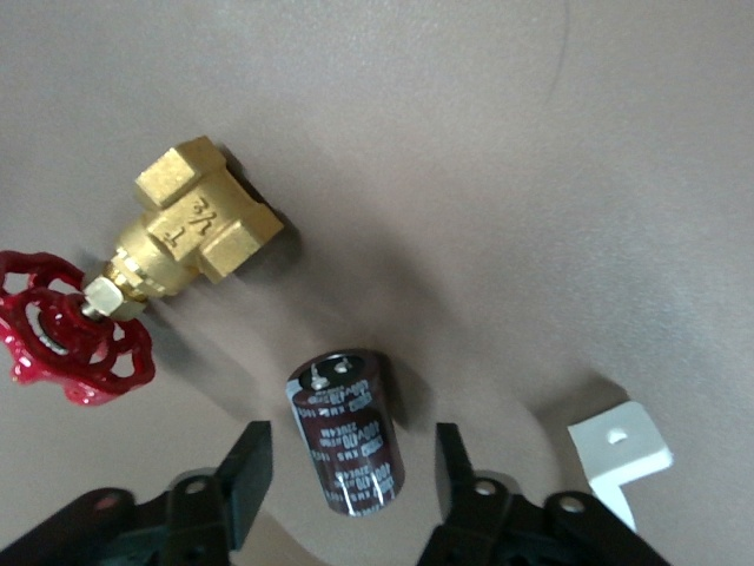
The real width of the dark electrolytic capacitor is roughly 3 centimeters.
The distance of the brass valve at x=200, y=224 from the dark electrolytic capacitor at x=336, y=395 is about 6 centimeters.
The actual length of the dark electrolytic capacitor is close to 5 centimeters.
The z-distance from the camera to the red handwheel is 12 centimeters.
